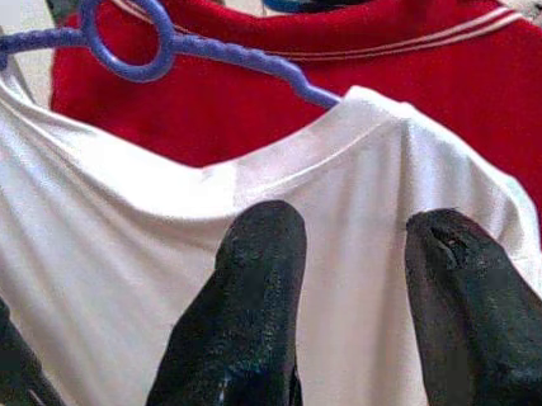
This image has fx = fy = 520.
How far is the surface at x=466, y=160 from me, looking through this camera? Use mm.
217 mm

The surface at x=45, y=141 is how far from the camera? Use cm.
28.6 cm

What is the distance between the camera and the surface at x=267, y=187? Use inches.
10.2 in

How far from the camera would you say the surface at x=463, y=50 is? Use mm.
265 mm

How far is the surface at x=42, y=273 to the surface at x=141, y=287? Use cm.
6.3 cm

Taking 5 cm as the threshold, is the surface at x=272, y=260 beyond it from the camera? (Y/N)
Y

